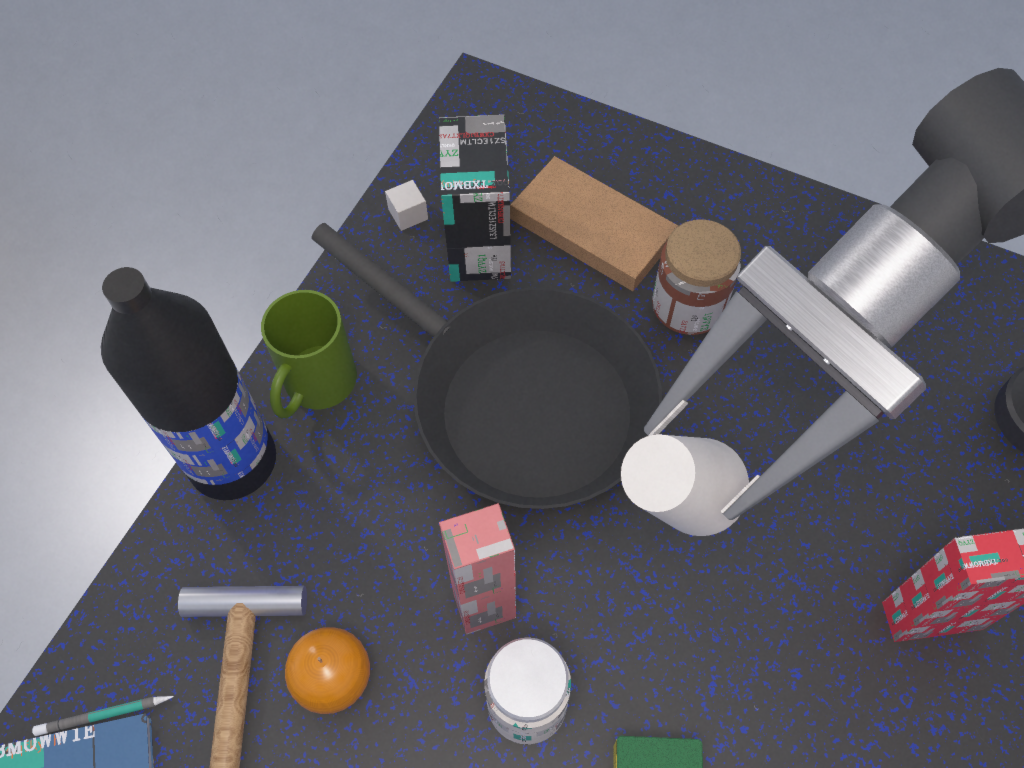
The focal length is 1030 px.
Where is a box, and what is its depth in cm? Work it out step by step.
Pixel: (481, 567)
Opposite edges: (450, 578), (514, 559)
Size in pixels = sqrt((514 - 450)^2 + (578 - 559)^2) = 67 px
Physical size: about 5.1 cm
Depth = focal length * physical size / size in pixels = 1030 * 5.1 / 67 = 78.4 cm
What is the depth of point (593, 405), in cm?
103.1
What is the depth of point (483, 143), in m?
1.004
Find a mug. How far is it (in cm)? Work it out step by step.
Pixel: (304, 334)
Opposite edges: (289, 292), (318, 408)
Size in pixels = sqrt((318 - 289)^2 + (408 - 292)^2) = 120 px
Physical size: about 12.1 cm
Depth = focal length * physical size / size in pixels = 1030 * 12.1 / 120 = 103.9 cm
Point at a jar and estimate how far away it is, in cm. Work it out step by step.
Pixel: (527, 690)
Opposite edges: (485, 691), (570, 691)
Size in pixels = 570 - 485 = 85 px
Physical size: about 6.6 cm
Depth = focal length * physical size / size in pixels = 1030 * 6.6 / 85 = 80.0 cm
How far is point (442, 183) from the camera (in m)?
0.981
